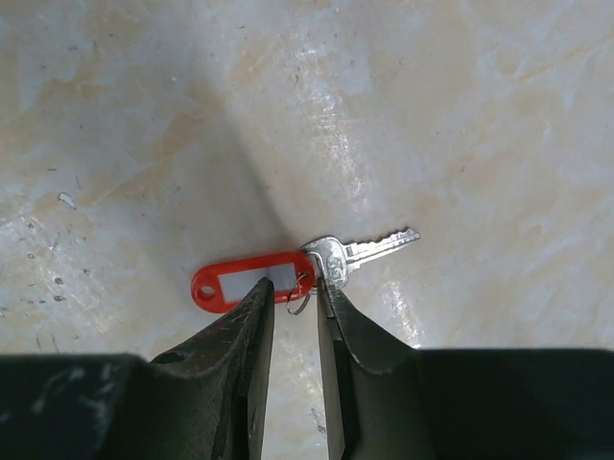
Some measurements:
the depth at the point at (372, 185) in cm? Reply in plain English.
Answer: In this image, the depth of the point at (372, 185) is roughly 14.5 centimeters.
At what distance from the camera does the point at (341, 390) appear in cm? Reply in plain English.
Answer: Looking through the camera, the point at (341, 390) is about 7.0 centimeters away.
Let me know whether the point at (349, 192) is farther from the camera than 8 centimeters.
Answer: Yes.
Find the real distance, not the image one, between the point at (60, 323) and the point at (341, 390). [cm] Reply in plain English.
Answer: The real-world distance between the point at (60, 323) and the point at (341, 390) is approximately 12.3 centimeters.
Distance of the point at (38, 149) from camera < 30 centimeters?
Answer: Yes.
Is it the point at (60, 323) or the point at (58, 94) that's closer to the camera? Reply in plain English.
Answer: Between the point at (60, 323) and the point at (58, 94), the one closer to the camera is the point at (58, 94).
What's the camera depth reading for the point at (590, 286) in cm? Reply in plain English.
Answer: Measured from the camera, the point at (590, 286) is 19.7 centimeters away.
